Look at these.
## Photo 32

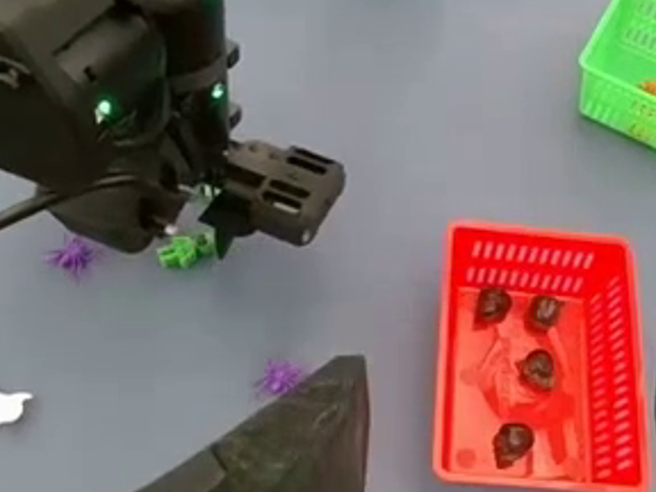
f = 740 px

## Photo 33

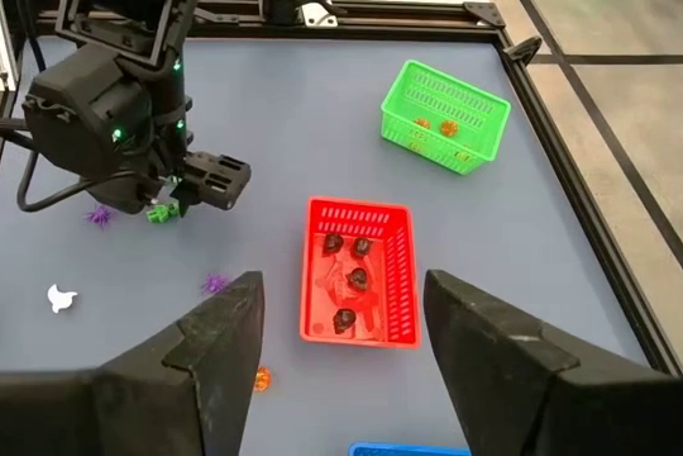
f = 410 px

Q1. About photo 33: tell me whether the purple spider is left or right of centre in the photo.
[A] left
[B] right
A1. A

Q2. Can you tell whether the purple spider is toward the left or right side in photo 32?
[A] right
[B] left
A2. B

